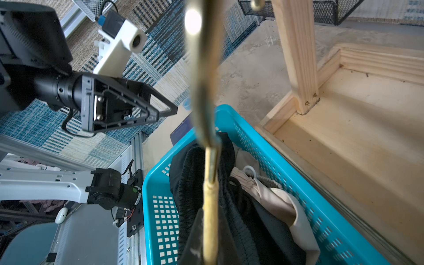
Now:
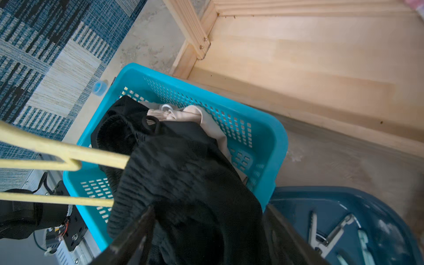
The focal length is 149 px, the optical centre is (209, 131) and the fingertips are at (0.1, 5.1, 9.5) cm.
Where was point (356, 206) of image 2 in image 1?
out of view
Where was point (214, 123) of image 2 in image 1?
[309, 227]
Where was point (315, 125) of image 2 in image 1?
out of view
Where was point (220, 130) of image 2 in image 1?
[312, 237]
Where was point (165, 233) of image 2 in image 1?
out of view
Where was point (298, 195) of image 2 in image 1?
out of view
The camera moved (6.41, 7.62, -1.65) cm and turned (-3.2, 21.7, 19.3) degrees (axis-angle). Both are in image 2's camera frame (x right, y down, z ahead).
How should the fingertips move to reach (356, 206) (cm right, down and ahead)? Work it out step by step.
Same point in image 1: out of view, so can't triangulate
Depth by eye ≈ 18.9 cm
Right of the camera ≈ 18.6 cm
Down from the camera ≈ 8.9 cm
Offset = (right, down, depth) - fingertips = (18.6, 8.9, 18.9) - (0.1, 5.1, 9.5) = (18.5, 3.8, 9.4) cm
Would the fingertips close on that exact spot? no
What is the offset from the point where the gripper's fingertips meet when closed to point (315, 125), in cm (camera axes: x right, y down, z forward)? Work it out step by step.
Same point in image 1: out of view, so can't triangulate
Depth by eye ≈ 20.6 cm
Right of the camera = (x - centre x) * depth / focal length = (315 - 209) * 20.6 / 149 = 14.7 cm
Down from the camera = (y - centre y) * depth / focal length = (125 - 131) * 20.6 / 149 = -0.8 cm
Offset = (right, down, depth) - fingertips = (14.7, -0.8, 20.6) - (0.1, 5.1, 9.5) = (14.6, -5.9, 11.1) cm
Would the fingertips close on that exact spot? no
